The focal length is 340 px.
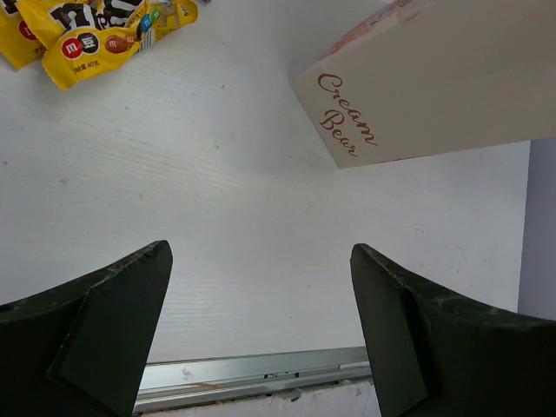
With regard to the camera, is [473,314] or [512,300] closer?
[473,314]

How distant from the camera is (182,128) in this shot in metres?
0.29

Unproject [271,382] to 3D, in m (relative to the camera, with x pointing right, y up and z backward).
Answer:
(0.000, -0.173, -0.343)

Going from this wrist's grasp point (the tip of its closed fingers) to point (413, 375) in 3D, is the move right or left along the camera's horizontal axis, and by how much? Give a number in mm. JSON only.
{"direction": "right", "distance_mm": 40}

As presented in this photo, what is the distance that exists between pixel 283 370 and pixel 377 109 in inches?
10.65

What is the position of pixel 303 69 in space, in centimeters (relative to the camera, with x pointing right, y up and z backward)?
(3.4, 15.0, -35.7)

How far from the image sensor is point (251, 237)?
0.33 metres

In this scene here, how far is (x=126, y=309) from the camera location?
0.348ft

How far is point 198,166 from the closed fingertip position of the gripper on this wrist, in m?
0.17

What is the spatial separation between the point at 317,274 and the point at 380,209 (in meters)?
0.12

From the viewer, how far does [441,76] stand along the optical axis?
24.0cm

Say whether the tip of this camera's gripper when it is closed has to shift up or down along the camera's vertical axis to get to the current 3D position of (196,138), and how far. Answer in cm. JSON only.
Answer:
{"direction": "up", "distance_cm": 8.0}

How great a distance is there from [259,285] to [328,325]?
0.349ft

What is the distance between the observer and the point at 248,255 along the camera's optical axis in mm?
324

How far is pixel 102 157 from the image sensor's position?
0.833 ft

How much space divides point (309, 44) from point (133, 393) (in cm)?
35.5

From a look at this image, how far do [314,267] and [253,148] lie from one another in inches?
5.62

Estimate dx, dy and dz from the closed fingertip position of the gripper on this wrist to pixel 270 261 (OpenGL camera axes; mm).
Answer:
(4, -33, -189)

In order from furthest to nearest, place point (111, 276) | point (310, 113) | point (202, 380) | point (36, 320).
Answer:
point (310, 113)
point (202, 380)
point (111, 276)
point (36, 320)

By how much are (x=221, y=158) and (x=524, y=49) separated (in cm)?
22.6

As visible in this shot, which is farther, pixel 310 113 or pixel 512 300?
pixel 512 300

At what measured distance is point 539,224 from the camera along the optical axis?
684 millimetres

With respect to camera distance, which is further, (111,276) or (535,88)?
(535,88)

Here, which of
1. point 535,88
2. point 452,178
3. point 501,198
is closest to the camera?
point 535,88

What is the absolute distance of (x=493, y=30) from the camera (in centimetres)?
20.0

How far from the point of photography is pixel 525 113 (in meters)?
0.22

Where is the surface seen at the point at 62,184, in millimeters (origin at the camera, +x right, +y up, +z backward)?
(-148, 19, -241)
